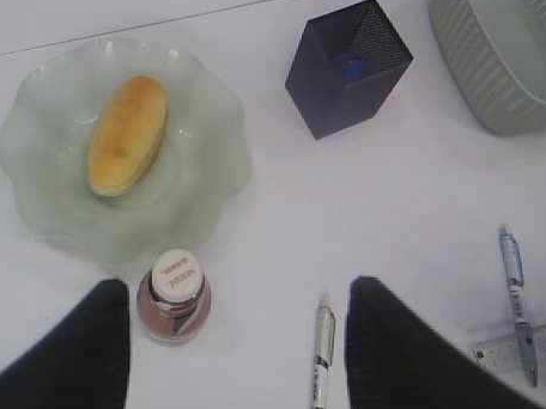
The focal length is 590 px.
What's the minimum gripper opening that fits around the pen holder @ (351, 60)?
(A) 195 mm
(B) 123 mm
B
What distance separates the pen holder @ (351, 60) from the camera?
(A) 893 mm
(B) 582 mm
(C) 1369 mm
B
